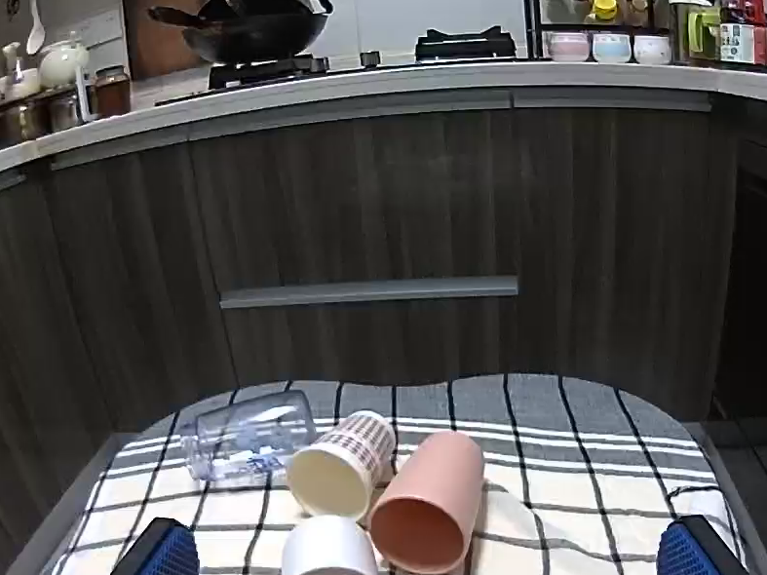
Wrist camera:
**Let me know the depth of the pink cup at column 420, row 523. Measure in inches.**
17.5 inches.

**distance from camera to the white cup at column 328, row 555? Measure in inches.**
14.6 inches.

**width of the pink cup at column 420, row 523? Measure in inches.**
2.7 inches.

